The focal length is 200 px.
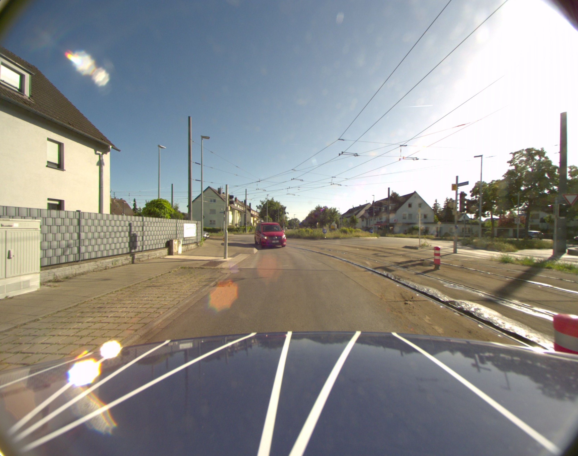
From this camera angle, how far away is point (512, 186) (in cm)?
2979

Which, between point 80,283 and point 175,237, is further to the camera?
point 175,237

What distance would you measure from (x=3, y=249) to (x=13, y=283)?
705 mm

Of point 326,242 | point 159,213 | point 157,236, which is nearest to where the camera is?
point 157,236

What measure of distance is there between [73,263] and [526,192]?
4551cm

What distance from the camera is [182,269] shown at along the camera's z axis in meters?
7.84

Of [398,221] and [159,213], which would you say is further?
[398,221]

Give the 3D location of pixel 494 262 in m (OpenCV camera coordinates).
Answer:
(9.28, 1.46, 9.22)

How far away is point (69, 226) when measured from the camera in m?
5.62

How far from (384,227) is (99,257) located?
53479mm

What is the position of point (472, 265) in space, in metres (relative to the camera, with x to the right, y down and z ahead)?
(7.75, 1.50, 8.62)

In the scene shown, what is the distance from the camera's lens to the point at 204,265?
8.77m

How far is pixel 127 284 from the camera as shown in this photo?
5726 mm

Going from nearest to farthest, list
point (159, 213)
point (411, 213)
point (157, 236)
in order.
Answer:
point (157, 236)
point (159, 213)
point (411, 213)

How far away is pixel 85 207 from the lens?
11684 millimetres

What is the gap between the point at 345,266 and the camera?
27.7 feet

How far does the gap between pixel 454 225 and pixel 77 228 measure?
58523 millimetres

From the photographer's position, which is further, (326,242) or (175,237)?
(326,242)

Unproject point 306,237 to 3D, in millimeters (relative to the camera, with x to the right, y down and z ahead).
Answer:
(2183, 869, 26296)

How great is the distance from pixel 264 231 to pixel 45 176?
1217 centimetres

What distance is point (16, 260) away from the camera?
4.15m

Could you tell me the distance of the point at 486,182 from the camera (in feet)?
130

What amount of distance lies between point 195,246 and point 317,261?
8029mm
